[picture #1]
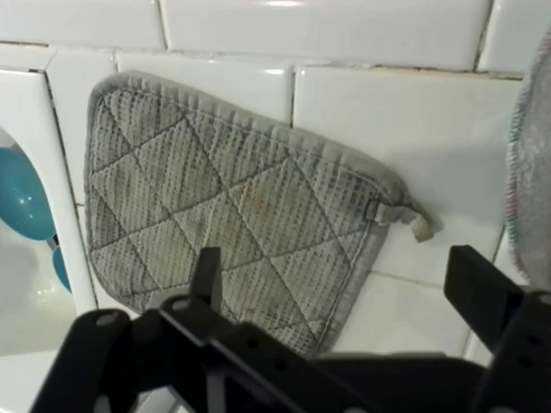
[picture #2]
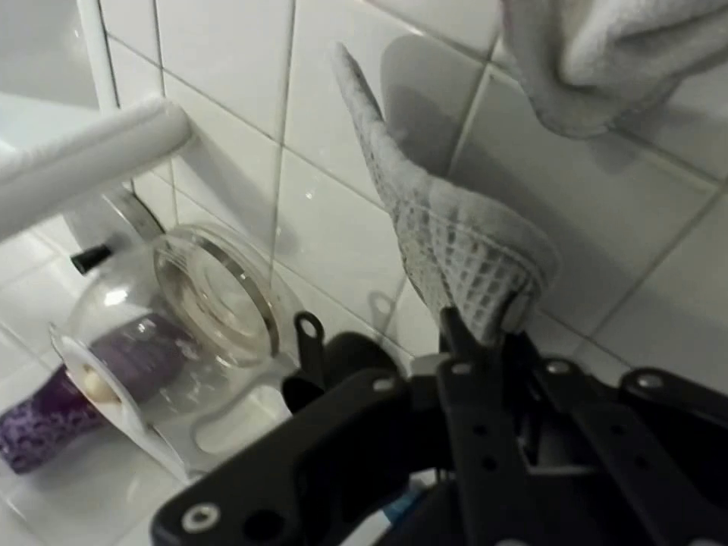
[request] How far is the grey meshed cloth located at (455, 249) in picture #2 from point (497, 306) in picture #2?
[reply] Roughly 2 centimeters.
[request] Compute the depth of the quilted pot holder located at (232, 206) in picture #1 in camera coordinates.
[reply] Roughly 25 centimeters.
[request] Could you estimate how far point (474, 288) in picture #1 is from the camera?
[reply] Roughly 14 centimeters.
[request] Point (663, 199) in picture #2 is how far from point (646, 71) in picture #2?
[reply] Roughly 7 centimeters.
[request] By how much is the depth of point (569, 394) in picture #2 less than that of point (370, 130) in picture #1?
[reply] 10 centimeters.
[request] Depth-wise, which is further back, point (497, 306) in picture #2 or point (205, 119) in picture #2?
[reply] Point (205, 119) in picture #2.
